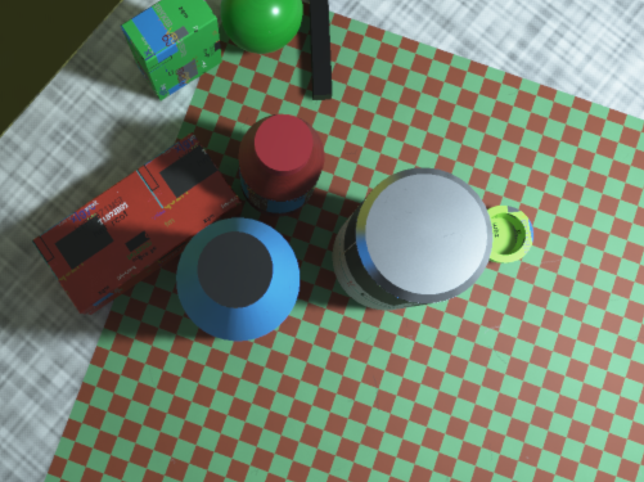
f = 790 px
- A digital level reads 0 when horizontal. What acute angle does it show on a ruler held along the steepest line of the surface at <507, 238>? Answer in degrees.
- Around 0°.
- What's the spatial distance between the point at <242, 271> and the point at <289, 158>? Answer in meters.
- Around 0.109 m.
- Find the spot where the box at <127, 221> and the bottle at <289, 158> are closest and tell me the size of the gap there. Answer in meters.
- Around 0.006 m.
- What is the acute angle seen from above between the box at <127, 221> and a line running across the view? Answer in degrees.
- Around 35°.
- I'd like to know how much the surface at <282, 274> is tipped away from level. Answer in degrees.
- Around 67°.
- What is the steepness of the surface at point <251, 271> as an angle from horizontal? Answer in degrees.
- Around 0°.
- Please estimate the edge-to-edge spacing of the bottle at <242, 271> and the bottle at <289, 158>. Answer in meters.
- Around 0.023 m.
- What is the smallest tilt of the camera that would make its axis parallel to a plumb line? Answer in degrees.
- Around 8°.
